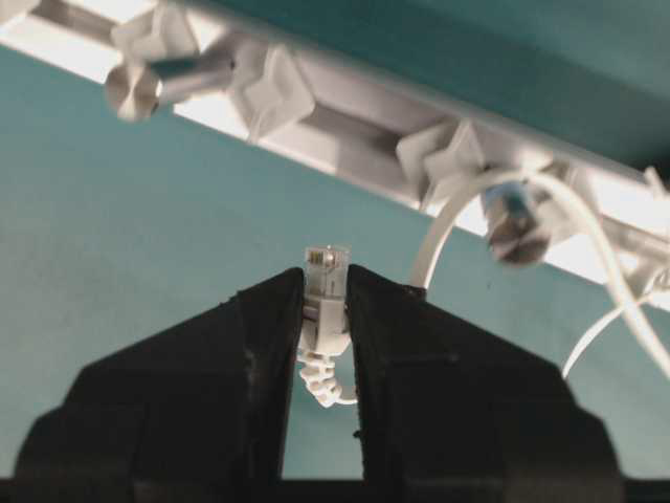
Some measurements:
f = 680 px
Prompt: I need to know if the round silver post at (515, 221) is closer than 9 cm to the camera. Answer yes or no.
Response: No

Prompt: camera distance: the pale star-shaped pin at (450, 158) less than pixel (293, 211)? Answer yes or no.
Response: Yes

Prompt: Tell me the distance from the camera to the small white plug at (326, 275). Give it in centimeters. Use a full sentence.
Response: Seen from the camera, the small white plug at (326, 275) lies at a depth of 15.9 cm.

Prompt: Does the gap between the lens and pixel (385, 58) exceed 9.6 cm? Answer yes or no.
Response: Yes

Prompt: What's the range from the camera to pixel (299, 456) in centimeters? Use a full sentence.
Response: The depth at pixel (299, 456) is 25.6 cm.

